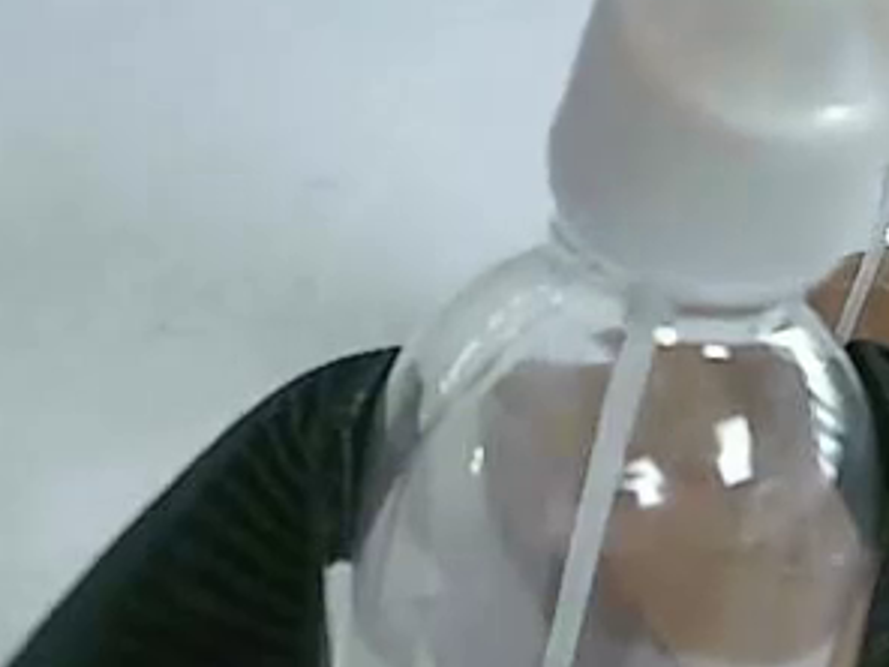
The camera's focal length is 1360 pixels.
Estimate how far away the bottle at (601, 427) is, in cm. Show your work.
Actual size ~ 4.1 cm
Endpoints: (386, 400), (875, 463)
Size in pixels = sqrt((875 - 386)**2 + (463 - 400)**2) = 493 px
Distance = focal length * actual size / size in pixels = 1360 * 4.1 / 493 = 11.3 cm
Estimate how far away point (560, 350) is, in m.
0.109
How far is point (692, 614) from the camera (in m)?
0.110
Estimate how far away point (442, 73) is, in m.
0.488
